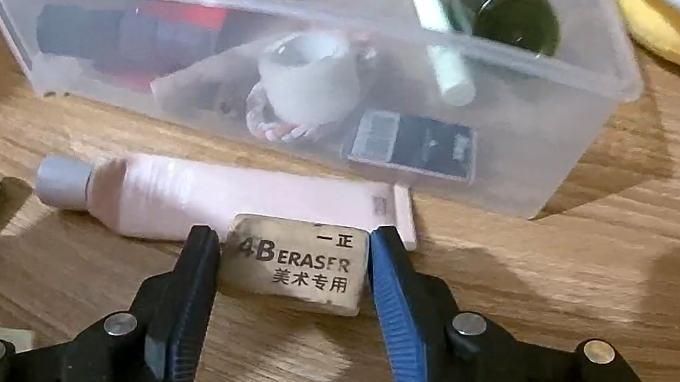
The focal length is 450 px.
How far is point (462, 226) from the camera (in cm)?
15.6
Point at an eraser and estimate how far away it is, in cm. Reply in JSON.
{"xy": [311, 264], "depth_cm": 11.7}
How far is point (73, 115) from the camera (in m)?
0.211
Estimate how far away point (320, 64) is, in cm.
13.5
